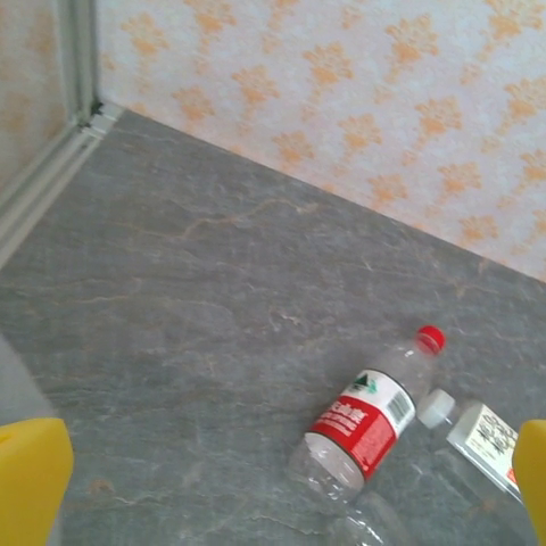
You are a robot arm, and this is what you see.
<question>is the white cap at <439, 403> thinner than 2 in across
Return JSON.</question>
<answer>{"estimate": true}</answer>
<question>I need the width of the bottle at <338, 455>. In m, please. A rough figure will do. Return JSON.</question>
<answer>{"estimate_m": 0.06}</answer>
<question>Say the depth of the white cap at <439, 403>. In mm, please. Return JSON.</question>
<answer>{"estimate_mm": 454}</answer>
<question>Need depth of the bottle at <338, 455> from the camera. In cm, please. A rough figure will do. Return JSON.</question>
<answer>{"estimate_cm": 38}</answer>
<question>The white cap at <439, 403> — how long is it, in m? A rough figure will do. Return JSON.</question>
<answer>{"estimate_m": 0.04}</answer>
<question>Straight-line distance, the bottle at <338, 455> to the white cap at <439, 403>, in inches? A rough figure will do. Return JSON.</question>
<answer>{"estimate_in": 5}</answer>
